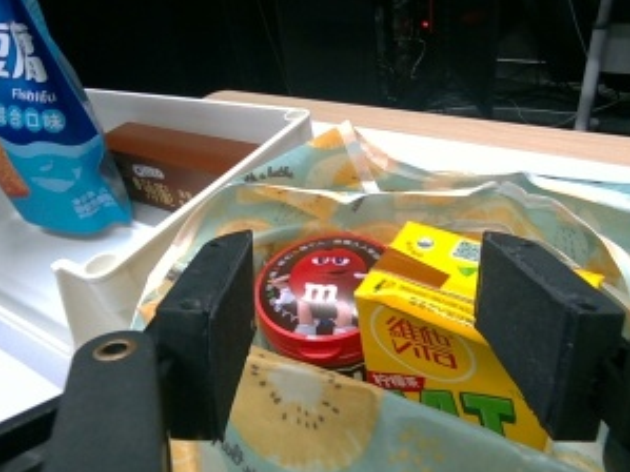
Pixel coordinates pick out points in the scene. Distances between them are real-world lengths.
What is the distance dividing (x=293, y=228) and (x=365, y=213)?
0.036 m

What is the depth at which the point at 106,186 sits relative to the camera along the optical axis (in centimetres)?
36.5

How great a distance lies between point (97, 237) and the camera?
384mm

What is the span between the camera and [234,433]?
135 millimetres

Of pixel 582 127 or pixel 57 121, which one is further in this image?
pixel 582 127

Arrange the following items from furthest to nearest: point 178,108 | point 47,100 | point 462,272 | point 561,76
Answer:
point 561,76, point 178,108, point 47,100, point 462,272

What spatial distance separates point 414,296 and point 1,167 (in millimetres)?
352

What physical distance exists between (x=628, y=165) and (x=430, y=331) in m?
0.332

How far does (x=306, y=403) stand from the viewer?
0.126 metres

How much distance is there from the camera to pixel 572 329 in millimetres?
70

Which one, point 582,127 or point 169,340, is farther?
point 582,127

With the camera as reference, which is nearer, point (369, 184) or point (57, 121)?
point (369, 184)

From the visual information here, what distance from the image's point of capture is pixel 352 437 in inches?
4.72

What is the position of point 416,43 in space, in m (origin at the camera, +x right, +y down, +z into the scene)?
(0.421, -0.799, 1.883)

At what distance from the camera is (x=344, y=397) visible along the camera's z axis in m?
0.121

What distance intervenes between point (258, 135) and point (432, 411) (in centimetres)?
28.9

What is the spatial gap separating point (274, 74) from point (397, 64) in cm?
54.5

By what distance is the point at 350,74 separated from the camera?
1.601 metres

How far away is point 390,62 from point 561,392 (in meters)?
1.838

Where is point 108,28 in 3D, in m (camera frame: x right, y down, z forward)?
(-0.600, -0.604, 1.340)

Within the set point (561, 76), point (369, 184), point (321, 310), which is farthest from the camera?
point (561, 76)

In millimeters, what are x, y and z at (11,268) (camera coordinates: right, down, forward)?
(-241, 26, 367)

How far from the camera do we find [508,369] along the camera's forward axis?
88mm
